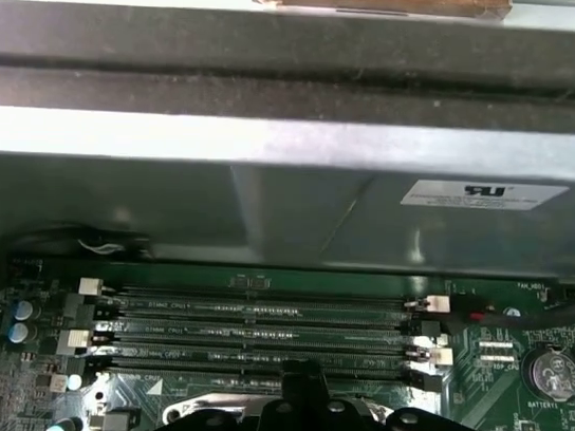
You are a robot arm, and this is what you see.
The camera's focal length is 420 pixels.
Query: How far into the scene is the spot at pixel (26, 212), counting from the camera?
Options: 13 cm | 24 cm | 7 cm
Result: 13 cm
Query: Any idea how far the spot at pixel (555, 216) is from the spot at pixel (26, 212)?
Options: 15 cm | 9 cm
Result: 15 cm
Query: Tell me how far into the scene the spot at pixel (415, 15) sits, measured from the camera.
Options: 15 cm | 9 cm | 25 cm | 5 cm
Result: 25 cm
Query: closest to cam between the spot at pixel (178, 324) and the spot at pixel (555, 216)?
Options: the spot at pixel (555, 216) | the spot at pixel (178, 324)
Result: the spot at pixel (555, 216)
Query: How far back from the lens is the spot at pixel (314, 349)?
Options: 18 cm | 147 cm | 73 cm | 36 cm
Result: 18 cm
